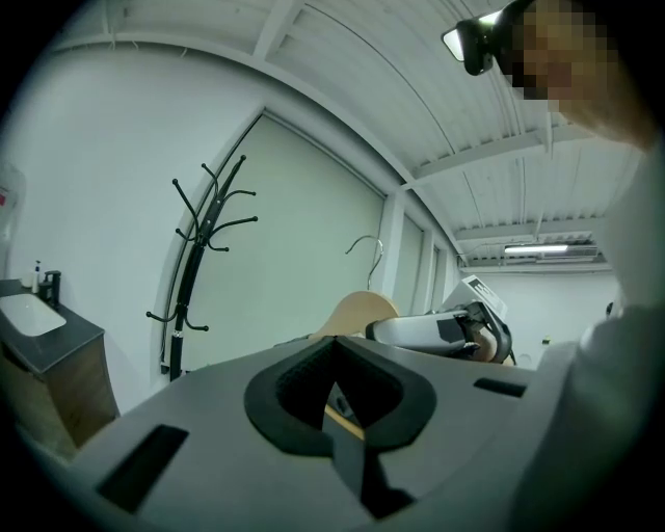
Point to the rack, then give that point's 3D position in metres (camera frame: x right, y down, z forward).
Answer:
(198, 261), at (-0.515, -0.012, 0.493)

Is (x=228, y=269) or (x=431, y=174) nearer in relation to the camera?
(x=228, y=269)

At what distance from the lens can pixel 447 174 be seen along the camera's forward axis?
1254 millimetres

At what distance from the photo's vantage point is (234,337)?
0.862 meters

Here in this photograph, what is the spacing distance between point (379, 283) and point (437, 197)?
151.1 centimetres

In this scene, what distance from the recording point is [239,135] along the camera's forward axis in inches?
31.94

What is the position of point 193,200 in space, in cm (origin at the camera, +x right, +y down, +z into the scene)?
(-75.1, -34.7, 64.1)

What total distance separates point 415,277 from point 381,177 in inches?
55.59

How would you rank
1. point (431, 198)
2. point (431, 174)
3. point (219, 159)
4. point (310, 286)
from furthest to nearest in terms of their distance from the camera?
point (431, 198)
point (431, 174)
point (310, 286)
point (219, 159)

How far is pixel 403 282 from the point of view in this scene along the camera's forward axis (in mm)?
1881

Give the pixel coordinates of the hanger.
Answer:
[358,311]

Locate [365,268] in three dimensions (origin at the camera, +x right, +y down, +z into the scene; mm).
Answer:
(311, 41, 1518)

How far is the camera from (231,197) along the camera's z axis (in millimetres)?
867

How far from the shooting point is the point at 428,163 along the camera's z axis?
137.9 centimetres

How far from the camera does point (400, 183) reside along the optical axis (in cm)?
161.5

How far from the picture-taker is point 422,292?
2.003 meters

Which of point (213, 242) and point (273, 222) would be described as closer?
point (213, 242)

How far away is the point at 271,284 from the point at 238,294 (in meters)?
0.227

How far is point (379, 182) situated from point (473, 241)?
91.90 inches
